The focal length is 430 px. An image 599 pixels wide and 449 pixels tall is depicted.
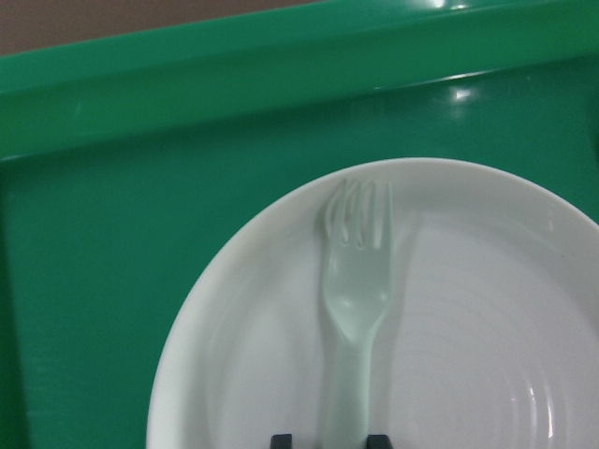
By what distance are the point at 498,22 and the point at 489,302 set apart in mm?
105

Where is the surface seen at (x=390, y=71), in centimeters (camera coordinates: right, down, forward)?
(3.6, -6.1, 17.1)

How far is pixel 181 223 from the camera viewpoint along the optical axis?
0.552 feet

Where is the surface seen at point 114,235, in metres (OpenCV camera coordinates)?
(-0.071, 0.003, 0.166)

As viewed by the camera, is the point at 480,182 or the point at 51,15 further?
the point at 51,15

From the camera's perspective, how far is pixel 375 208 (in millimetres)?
164

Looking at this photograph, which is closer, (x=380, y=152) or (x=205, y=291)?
(x=205, y=291)

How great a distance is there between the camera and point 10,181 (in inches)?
6.58

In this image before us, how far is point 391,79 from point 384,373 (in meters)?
0.12

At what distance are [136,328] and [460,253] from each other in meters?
0.13

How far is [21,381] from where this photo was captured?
15.7 cm

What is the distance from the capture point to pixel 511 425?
0.16 m

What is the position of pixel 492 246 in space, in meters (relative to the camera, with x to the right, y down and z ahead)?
(0.074, 0.008, 0.167)

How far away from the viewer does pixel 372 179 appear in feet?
0.53

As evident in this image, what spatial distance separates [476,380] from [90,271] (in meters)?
0.15

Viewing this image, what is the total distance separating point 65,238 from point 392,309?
0.416 feet

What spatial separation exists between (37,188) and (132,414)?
0.305ft

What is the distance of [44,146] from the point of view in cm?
16.5

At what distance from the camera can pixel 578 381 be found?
16.1 cm

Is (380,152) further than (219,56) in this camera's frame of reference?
Yes

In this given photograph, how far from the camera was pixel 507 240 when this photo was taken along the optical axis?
16.6 centimetres
